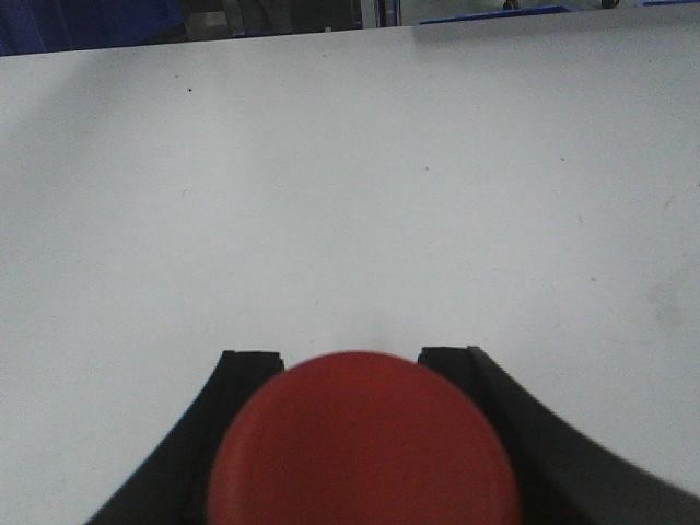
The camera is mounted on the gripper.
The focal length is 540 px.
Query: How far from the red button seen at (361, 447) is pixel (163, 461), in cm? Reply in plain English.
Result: Straight-line distance, pixel (163, 461) to the red button seen at (361, 447): 3.1 cm.
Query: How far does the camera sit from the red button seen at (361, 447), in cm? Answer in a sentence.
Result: The distance between the lens and the red button seen at (361, 447) is 7.6 cm.
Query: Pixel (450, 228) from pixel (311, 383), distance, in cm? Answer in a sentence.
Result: The distance from pixel (450, 228) to pixel (311, 383) is 12.1 cm.
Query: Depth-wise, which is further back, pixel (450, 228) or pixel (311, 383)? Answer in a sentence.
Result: Of pixel (450, 228) and pixel (311, 383), the one with the larger depth is pixel (450, 228).
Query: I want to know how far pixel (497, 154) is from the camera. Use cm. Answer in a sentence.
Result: From the lens, pixel (497, 154) is about 22.3 cm away.
